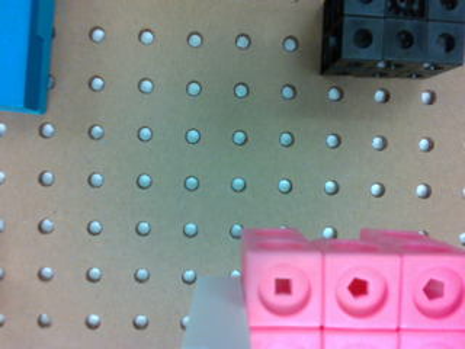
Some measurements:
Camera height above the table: 24.0 cm
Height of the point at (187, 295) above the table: 0.0 cm
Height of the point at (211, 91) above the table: 0.0 cm
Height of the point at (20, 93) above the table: 3.0 cm
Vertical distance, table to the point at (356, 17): 3.9 cm
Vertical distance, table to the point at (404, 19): 3.7 cm
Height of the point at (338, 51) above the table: 3.5 cm
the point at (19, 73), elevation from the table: 3.0 cm
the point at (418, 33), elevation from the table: 3.8 cm
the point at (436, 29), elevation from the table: 3.8 cm
